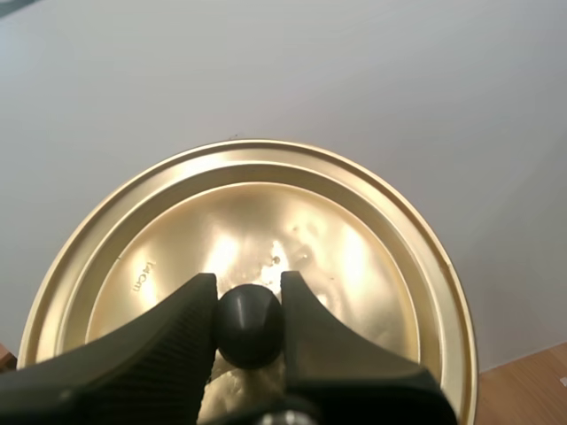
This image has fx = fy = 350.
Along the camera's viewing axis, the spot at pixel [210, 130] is 434 mm out.
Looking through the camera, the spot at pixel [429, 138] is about 463 mm away.
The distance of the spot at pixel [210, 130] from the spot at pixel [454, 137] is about 325 mm.
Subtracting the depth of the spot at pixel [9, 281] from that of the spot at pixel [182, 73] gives -76 mm.
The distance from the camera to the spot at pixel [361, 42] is 414 mm.
